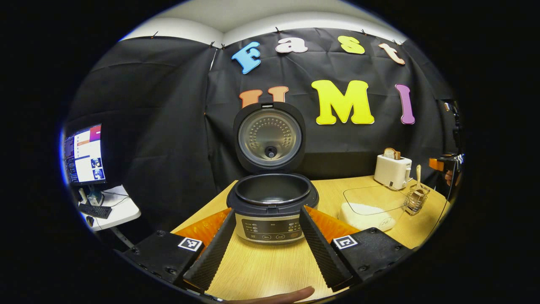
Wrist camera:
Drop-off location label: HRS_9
Question: Tell me the distance from the camera to point [298, 144].
Answer: 16.2 inches

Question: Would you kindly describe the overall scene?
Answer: A rice cooker with its lid open sits on a light wooden table between the two jaws of a gripper. A white toaster and a wire holder stand to the right, and a monitor is visible on the left. Colourful letters hang on a black cloth backdrop behind the table.

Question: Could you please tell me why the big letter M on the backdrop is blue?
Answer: The big letter M is actually yellow-green, not blue.

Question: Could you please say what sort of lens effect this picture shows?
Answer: It shows a fisheye effect, with a rounded view surrounded by black.

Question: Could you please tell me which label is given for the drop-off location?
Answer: HRS_9

